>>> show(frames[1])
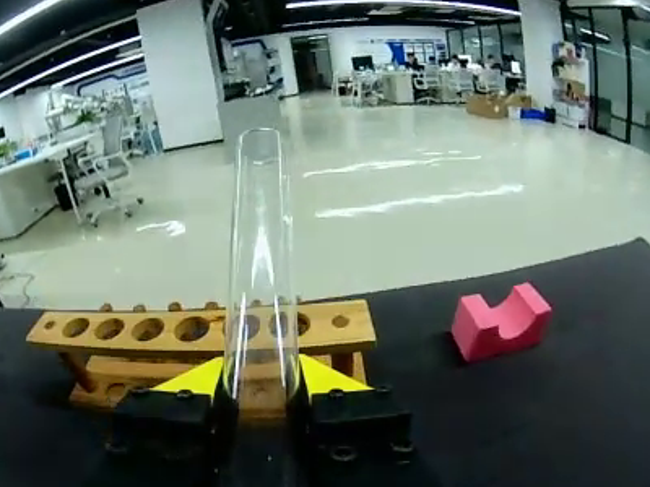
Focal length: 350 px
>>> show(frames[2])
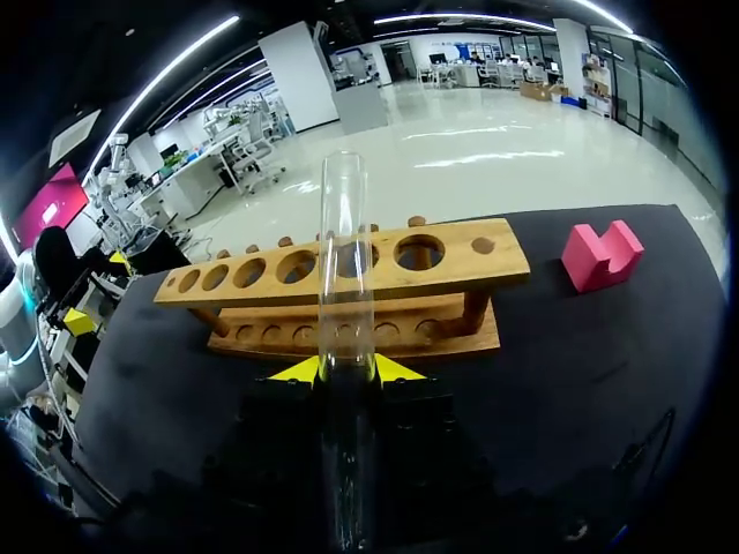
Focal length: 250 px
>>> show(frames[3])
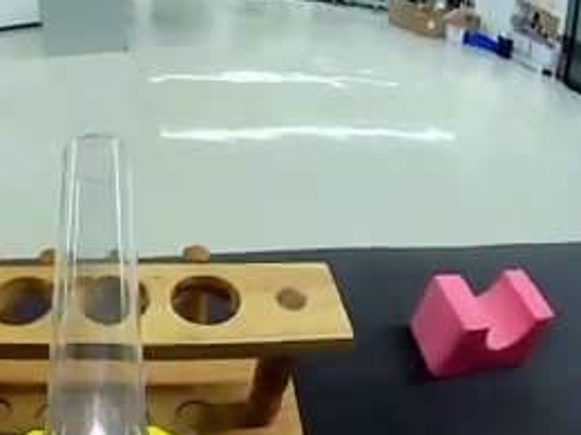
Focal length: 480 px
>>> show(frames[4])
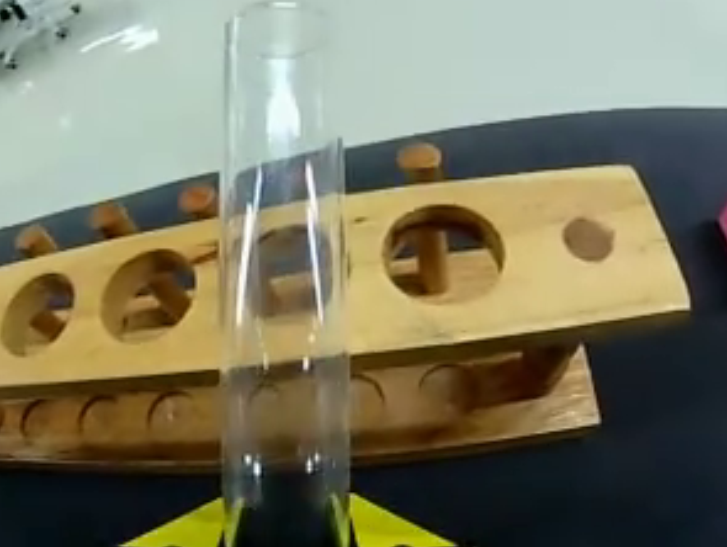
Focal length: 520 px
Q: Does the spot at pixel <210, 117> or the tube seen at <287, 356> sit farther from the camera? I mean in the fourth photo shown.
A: the spot at pixel <210, 117>
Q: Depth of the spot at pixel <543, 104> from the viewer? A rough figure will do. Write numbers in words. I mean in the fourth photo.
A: one hundred forty-three centimetres
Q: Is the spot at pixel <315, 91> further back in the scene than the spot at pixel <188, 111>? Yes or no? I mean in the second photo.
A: no
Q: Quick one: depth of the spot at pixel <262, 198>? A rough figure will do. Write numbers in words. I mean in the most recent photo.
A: nine centimetres
